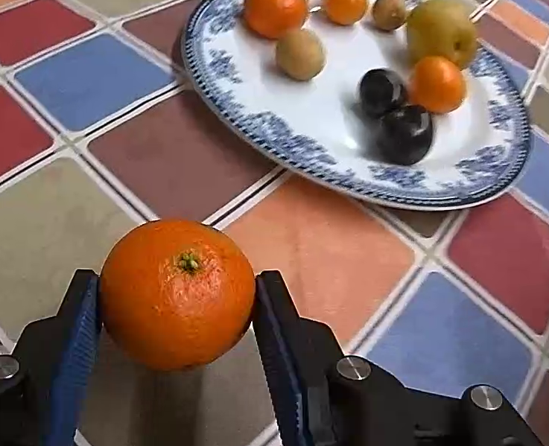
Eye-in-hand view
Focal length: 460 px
**Question:** Depth of pixel (419, 345) from the viewer?
**Answer:** 17.0 cm

**Question:** Can you tell how far pixel (322, 139) is from the camera?
**Answer:** 21.3 cm

**Question:** depth from camera for pixel (277, 222)
**Answer:** 19.1 cm

**Question:** If I'm looking through this camera, how far away is pixel (245, 220)?
**Answer:** 18.8 cm

**Question:** is pixel (520, 235) nearer to camera compared to pixel (201, 16)
**Answer:** yep

**Question:** Distance of pixel (198, 108) from the lens?
**Answer:** 22.1 cm

**Question:** What is the direct line distance between pixel (198, 108) and pixel (322, 139)?
**Answer:** 6.3 cm

